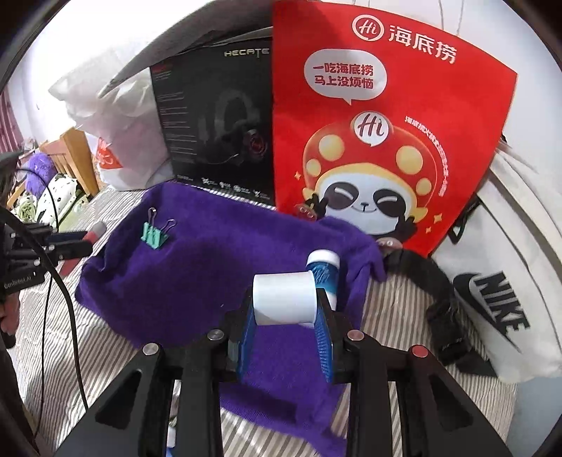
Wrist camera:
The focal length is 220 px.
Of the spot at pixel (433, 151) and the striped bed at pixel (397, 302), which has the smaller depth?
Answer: The spot at pixel (433, 151)
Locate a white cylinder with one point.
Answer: (283, 298)
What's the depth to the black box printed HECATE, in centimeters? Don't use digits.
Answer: Twenty-six centimetres
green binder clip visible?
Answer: Yes
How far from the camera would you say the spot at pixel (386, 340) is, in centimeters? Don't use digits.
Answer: Twenty centimetres
